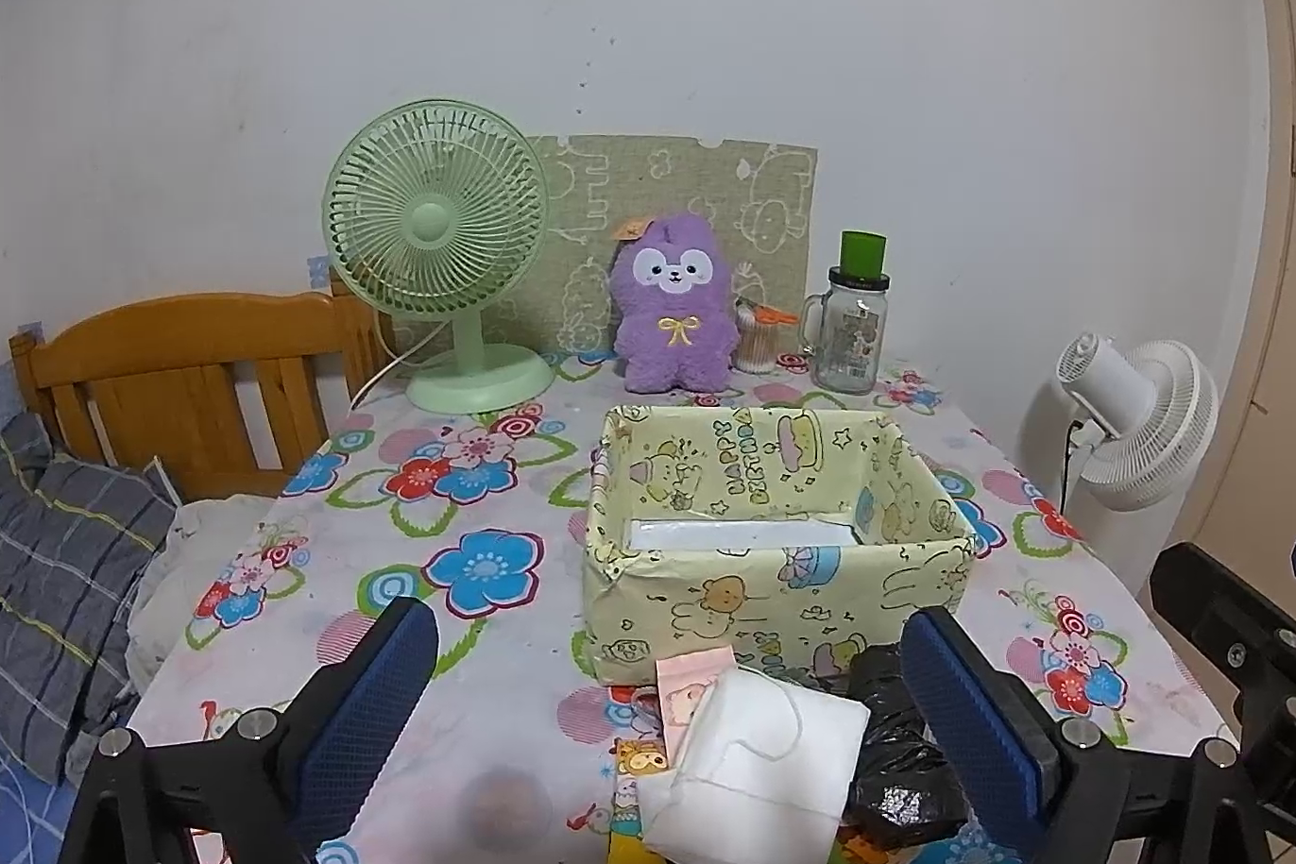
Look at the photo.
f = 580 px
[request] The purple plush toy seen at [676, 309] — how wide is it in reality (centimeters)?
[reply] 12.9 cm
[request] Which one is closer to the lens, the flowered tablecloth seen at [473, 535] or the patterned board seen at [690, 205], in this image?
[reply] the flowered tablecloth
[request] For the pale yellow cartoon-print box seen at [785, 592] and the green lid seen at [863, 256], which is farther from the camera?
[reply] the green lid
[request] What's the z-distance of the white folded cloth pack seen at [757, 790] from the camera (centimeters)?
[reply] 18.7 cm
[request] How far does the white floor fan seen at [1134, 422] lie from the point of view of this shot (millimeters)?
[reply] 652 mm
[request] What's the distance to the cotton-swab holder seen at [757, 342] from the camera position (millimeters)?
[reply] 691 mm
